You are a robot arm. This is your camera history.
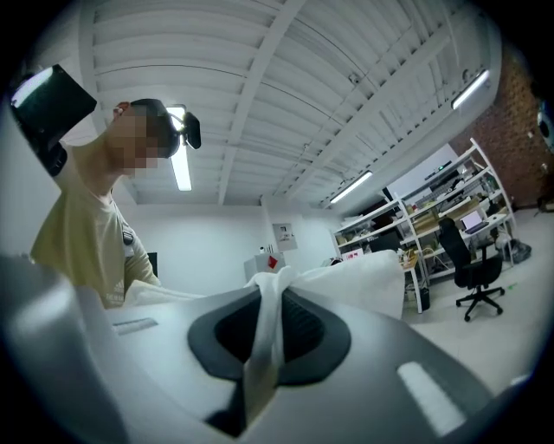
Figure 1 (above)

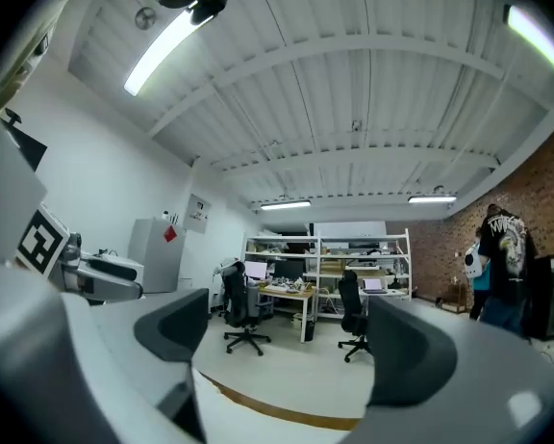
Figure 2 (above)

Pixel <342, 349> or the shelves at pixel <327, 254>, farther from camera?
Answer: The shelves at pixel <327, 254>.
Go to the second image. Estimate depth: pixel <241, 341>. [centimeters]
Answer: 142 cm.
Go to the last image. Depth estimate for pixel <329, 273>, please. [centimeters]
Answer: 235 cm.
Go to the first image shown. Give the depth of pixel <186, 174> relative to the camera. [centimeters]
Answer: 151 cm.
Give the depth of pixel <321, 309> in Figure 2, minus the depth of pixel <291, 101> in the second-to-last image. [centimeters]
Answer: 80 cm.
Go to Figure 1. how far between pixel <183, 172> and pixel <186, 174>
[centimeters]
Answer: 4 cm.
